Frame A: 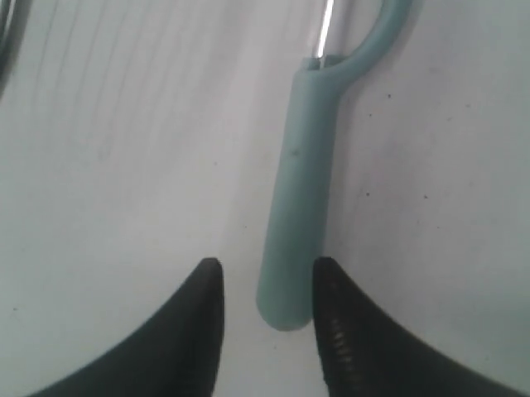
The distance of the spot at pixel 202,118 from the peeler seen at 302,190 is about 4.7 centimeters.
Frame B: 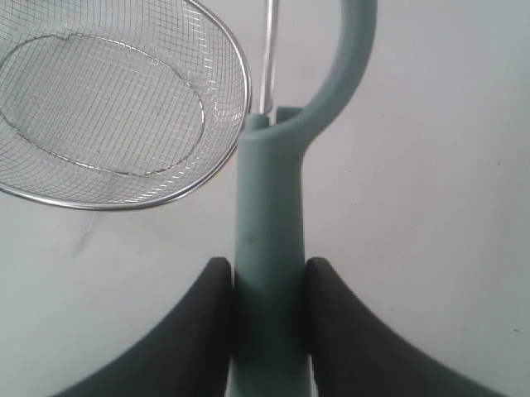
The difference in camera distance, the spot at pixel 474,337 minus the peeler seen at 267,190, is 24.0 centimeters.
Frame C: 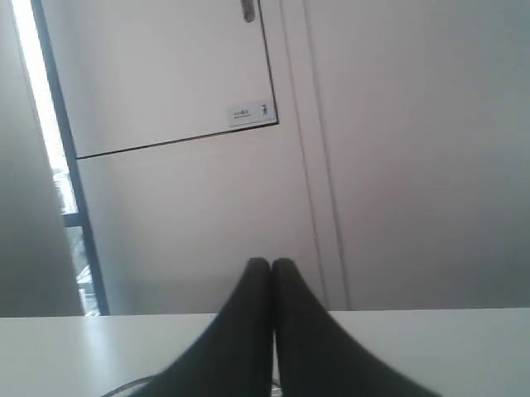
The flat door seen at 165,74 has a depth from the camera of 114.7 centimeters.
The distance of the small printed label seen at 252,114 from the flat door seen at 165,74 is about 27.6 centimeters.
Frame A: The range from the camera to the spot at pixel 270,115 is 15.4 centimeters.
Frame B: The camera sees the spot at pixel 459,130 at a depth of 39.1 centimeters.
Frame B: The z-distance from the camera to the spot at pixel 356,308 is 8.8 centimeters.
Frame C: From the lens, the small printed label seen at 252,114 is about 109.7 centimeters away.
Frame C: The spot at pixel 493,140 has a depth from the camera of 94.8 centimeters.
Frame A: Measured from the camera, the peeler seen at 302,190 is 15.2 centimeters away.
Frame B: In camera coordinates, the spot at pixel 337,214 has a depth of 37.3 centimeters.
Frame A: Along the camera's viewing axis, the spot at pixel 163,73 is 14.9 centimeters out.
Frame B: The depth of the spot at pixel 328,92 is 11.4 centimeters.
